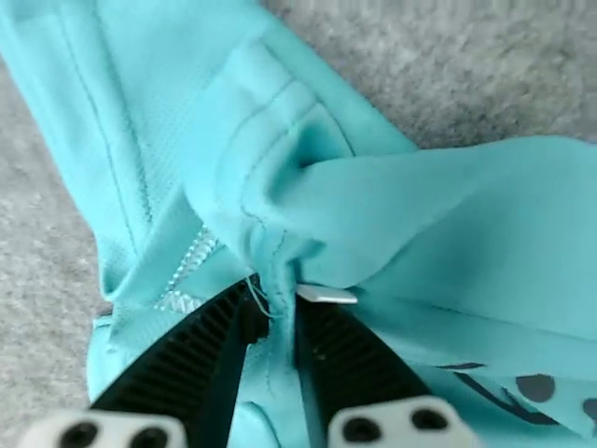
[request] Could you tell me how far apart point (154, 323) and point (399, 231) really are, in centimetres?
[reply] 8.3 cm
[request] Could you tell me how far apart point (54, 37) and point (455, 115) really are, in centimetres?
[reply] 10.3 cm
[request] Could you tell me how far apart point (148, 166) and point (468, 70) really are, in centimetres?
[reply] 8.8 cm
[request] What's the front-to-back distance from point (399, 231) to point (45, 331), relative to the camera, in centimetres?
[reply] 4.2 cm
